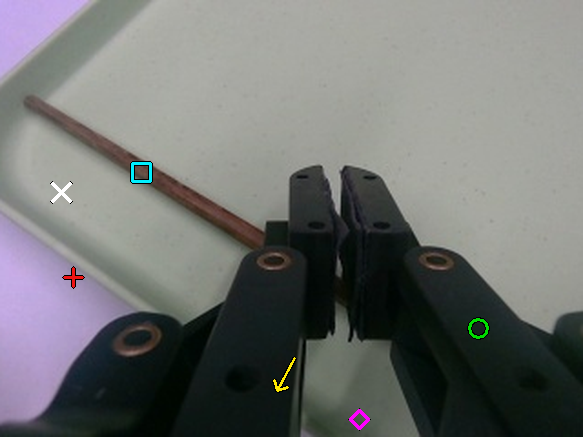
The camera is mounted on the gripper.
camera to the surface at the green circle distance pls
Roughly 5.8 cm

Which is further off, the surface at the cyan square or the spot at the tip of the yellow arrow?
The surface at the cyan square

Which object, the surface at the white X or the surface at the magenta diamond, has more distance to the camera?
The surface at the white X

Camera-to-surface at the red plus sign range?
Roughly 12.5 cm

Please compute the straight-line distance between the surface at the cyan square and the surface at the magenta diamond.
Roughly 9.9 cm

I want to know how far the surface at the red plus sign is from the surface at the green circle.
Roughly 11.7 cm

